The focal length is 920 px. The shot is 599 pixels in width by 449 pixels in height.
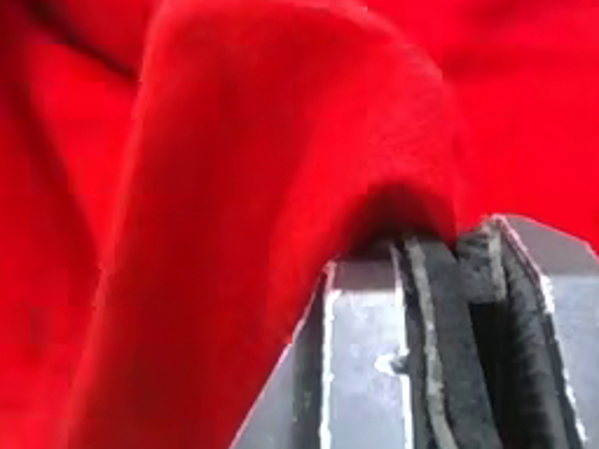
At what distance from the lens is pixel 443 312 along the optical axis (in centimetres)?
7.4

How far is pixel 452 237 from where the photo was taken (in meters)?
0.09

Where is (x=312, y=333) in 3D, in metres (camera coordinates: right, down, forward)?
(0.001, 0.008, 0.071)

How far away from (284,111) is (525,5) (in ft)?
0.48

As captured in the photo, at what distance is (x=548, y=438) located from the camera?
0.214 ft

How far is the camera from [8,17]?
0.667 ft

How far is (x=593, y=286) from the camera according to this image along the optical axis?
0.07 m

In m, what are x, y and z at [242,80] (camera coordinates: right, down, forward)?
(-0.006, -0.017, 0.105)

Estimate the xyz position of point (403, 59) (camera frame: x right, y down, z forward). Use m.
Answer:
(0.011, -0.018, 0.099)

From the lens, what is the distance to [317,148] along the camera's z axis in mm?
97

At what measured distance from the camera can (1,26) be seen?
0.666 ft

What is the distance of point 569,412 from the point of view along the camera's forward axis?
0.214ft

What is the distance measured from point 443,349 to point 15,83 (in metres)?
0.15

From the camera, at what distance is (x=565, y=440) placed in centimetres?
6.4

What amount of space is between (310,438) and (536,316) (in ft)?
0.07
